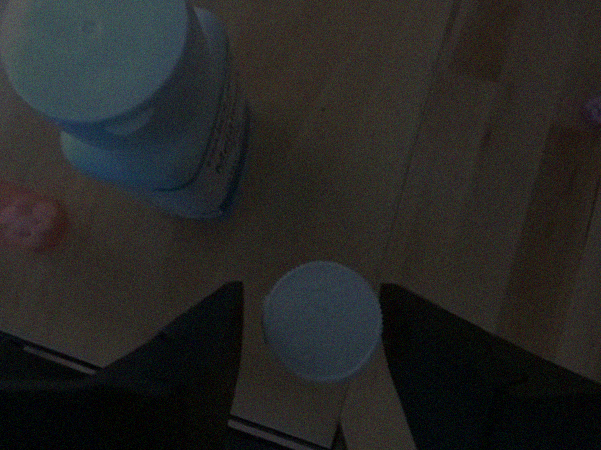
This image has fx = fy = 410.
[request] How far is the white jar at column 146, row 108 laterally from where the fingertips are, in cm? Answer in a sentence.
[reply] The TCP must translate sideways to align with the white jar at column 146, row 108, by 3.7 centimetres left.
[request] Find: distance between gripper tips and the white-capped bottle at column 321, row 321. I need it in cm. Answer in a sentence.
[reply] The distance separating the white-capped bottle at column 321, row 321 from the fingertips is 2.1 centimetres.
